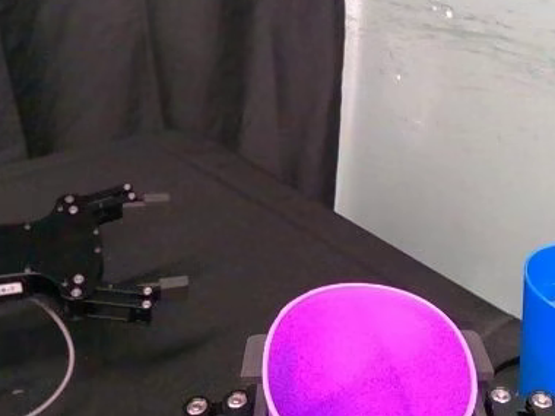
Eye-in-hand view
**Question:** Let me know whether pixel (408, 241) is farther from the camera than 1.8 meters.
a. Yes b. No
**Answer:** b

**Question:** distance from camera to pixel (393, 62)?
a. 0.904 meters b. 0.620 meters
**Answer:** a

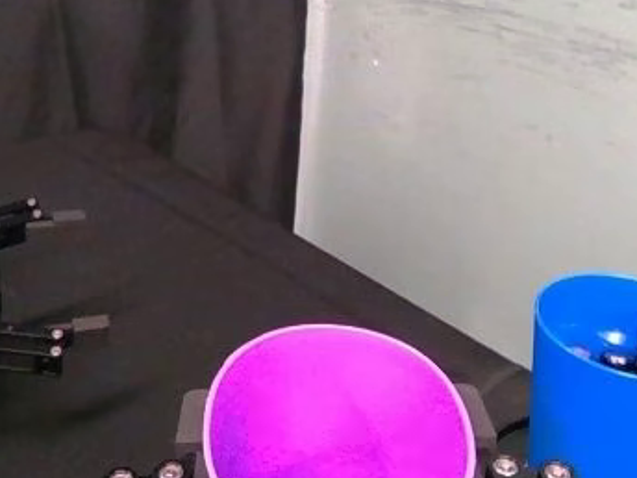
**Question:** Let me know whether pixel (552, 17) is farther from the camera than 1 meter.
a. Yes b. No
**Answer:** b

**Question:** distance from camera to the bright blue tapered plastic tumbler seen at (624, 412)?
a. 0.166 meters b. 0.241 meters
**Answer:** b

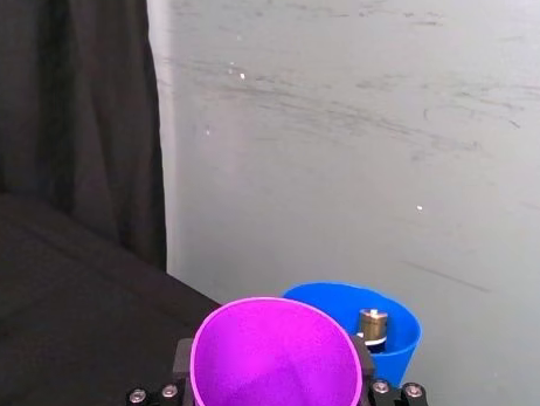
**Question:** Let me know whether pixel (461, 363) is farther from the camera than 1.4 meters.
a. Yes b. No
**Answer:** b

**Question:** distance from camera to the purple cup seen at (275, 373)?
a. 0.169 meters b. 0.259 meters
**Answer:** a

